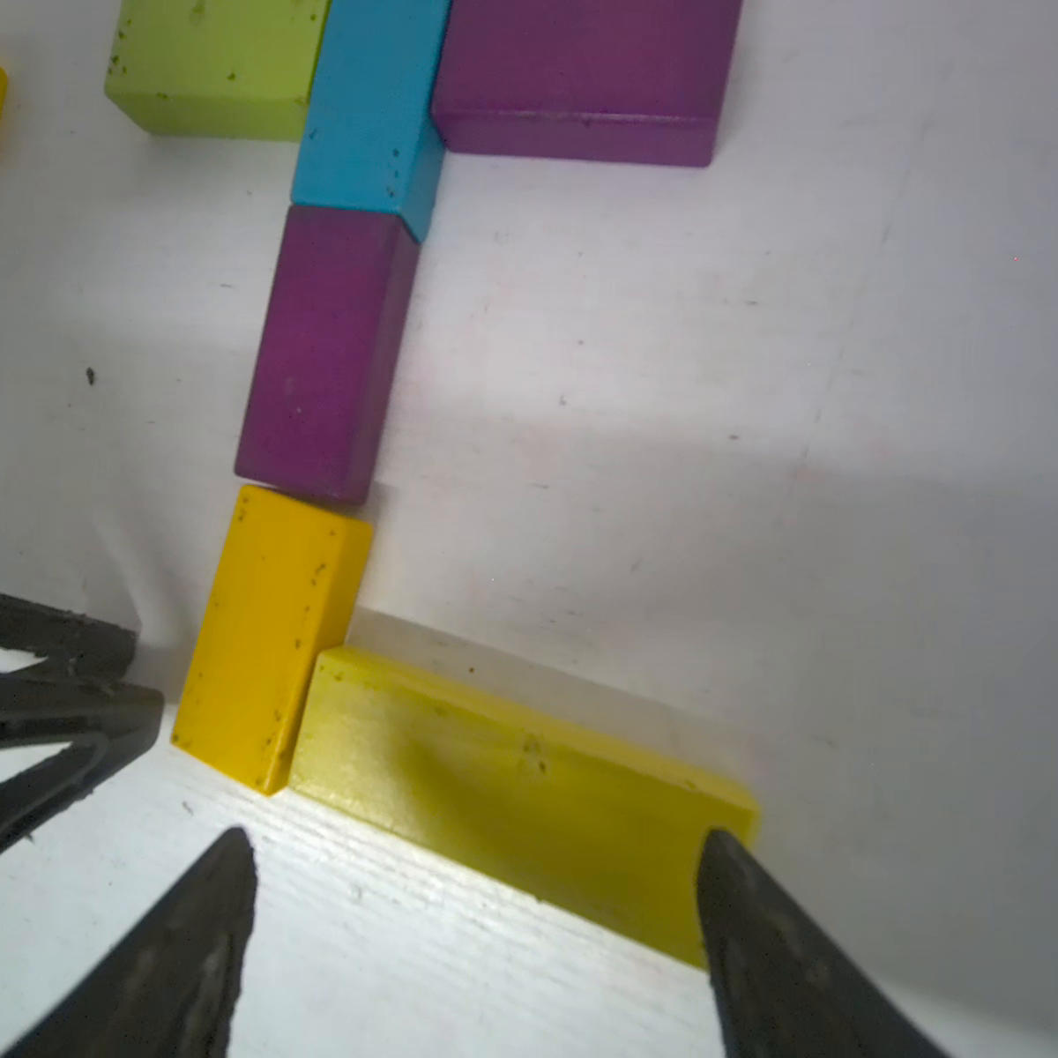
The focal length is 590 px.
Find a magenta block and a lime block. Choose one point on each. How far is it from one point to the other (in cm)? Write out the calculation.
Magenta block: at (583, 77), depth ≈ 11.8 cm
Lime block: at (215, 70), depth ≈ 14.2 cm
Offset across the image ≈ 8.5 cm
Depth offset = 14.2 − 11.8 = 2.4 cm
Straight-line distance = √(offset across the image² + depth offset²) = √(8.5² + 2.4²) = 8.8 cm
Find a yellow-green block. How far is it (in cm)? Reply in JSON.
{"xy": [519, 807], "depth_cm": 11.6}
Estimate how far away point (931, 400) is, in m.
0.111
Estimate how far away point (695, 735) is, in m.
0.120
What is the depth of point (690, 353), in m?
0.123
